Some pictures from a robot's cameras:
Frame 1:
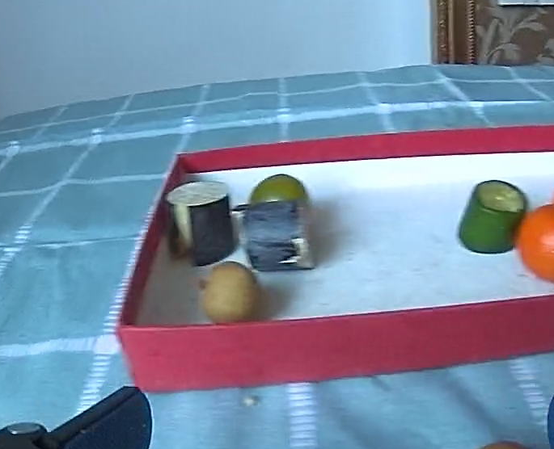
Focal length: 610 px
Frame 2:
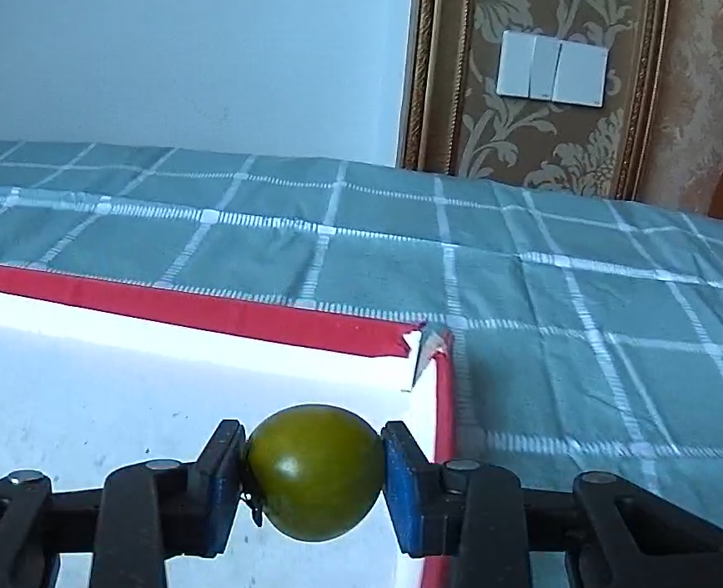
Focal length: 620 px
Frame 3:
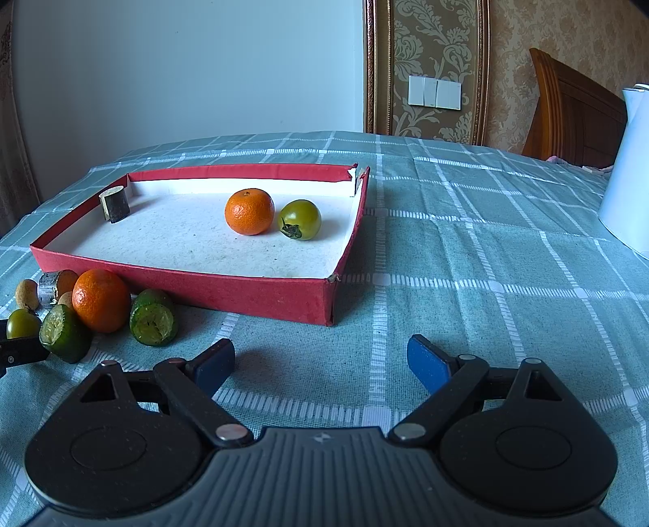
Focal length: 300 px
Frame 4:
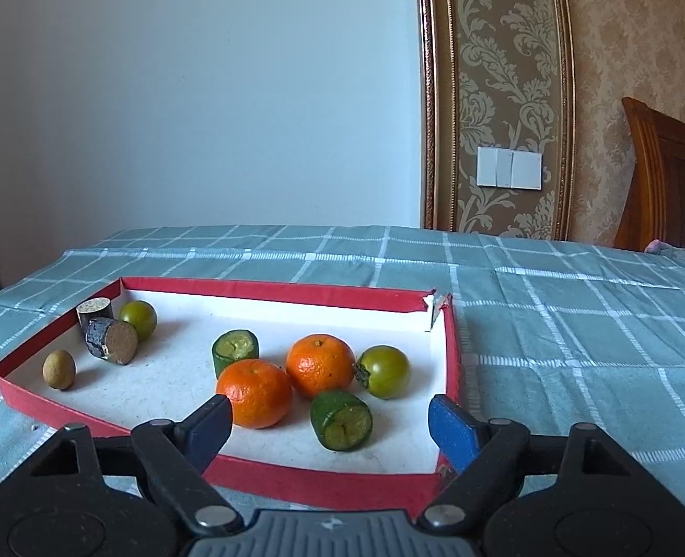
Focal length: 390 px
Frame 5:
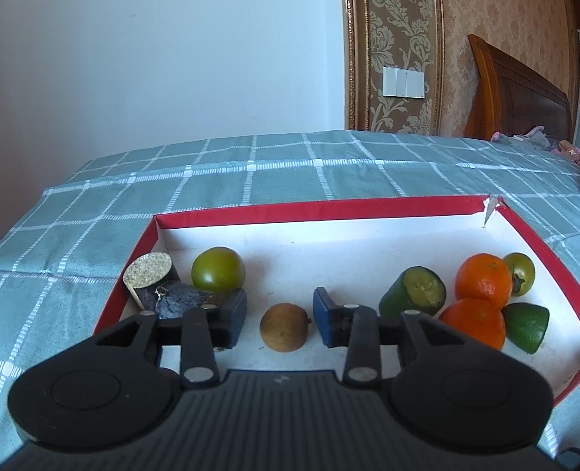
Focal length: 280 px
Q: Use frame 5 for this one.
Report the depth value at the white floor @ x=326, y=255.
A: Approximately 20.7 cm.
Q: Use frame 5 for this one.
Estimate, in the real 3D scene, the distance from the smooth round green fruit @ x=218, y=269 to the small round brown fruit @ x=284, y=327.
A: approx 5.1 cm
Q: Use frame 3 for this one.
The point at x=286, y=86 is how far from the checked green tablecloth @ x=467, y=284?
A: Roughly 78.6 cm.
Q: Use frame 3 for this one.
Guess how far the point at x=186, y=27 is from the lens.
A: Approximately 58.8 cm.
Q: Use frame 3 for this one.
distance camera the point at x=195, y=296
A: It's roughly 17.4 cm from the lens.
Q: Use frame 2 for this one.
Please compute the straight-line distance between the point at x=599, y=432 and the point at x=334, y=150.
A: roughly 66.0 cm
